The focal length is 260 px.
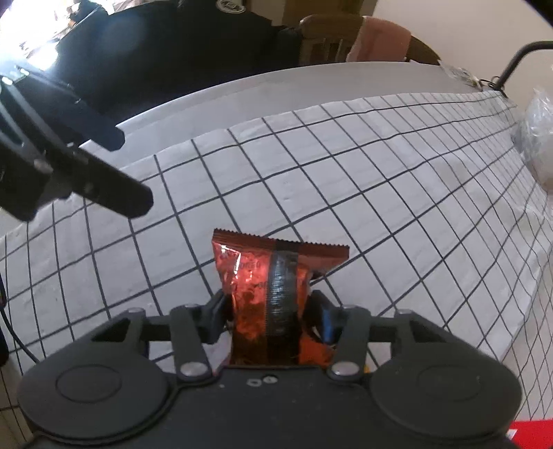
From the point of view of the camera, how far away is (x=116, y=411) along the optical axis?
1.45 inches

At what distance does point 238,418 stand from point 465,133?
47.3cm

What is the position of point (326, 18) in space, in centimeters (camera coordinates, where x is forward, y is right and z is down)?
(44.3, 13.1, -52.7)

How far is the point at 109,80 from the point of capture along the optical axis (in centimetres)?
38.6

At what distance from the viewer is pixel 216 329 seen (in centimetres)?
9.8

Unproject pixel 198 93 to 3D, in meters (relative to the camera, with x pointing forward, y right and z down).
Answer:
(0.262, -0.088, -0.170)

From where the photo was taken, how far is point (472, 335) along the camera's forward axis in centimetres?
17.0

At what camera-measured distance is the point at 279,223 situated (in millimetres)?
197

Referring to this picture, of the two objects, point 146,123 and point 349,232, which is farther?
point 146,123

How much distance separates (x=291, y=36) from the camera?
1.550 feet

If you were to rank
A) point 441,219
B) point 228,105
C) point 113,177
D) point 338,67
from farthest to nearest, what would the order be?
point 338,67 → point 228,105 → point 441,219 → point 113,177

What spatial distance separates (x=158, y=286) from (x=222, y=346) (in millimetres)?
61

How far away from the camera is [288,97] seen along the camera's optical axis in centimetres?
27.3

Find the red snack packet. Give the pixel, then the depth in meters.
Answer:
(272, 276), 0.115 meters

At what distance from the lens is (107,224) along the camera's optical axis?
17.8 centimetres

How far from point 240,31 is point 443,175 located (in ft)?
1.73

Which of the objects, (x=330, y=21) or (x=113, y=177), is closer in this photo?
(x=113, y=177)

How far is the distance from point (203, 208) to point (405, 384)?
0.590 ft
